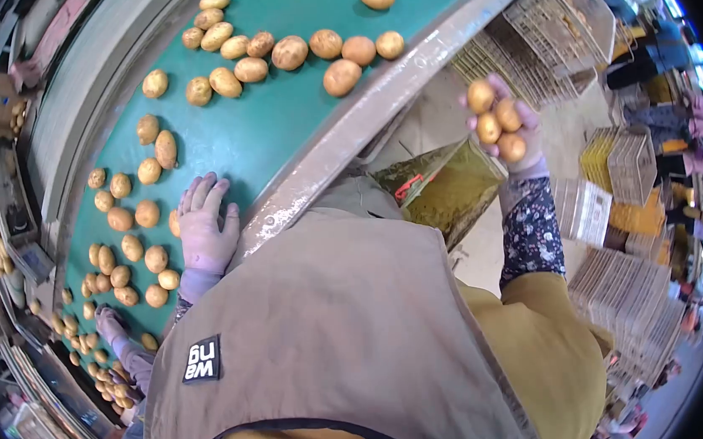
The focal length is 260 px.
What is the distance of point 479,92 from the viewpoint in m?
0.278

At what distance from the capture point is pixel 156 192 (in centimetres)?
36.7

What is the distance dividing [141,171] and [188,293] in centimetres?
22.7

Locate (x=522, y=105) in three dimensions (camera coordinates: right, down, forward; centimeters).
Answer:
(21.2, -13.8, 24.7)

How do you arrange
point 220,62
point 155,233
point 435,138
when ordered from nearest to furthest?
point 220,62 → point 155,233 → point 435,138

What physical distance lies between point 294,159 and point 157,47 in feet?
1.211

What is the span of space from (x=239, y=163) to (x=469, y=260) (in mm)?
1272

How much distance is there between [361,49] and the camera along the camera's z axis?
12.36 inches

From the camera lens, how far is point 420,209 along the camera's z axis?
97.3 cm

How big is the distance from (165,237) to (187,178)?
0.391 ft

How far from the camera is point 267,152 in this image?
1.220 feet

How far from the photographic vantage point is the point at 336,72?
1.045ft

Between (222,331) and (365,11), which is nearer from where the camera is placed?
(222,331)

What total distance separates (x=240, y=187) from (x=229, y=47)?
231mm

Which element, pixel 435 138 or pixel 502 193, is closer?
pixel 502 193

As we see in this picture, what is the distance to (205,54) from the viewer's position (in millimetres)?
330

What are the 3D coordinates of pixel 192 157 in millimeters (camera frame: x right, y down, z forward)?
(-263, -102, 365)

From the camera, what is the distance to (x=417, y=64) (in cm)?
30.9

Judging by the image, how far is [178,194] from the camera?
37.1cm

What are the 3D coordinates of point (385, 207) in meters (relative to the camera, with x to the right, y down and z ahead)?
(0.066, -0.024, 0.507)

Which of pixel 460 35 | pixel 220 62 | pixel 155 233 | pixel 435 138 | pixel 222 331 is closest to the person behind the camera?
pixel 222 331

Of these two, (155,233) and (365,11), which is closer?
(365,11)

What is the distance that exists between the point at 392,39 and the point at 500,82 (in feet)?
0.541
